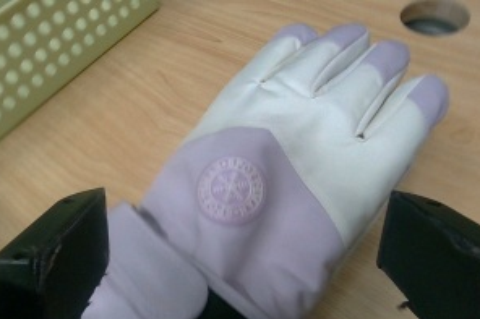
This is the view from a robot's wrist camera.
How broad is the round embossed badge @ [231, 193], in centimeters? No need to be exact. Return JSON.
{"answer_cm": 3}
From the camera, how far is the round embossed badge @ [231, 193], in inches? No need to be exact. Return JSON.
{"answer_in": 6}
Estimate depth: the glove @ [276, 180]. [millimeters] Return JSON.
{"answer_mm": 148}
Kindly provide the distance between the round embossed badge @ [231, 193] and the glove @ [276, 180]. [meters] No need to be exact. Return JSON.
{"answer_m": 0.02}
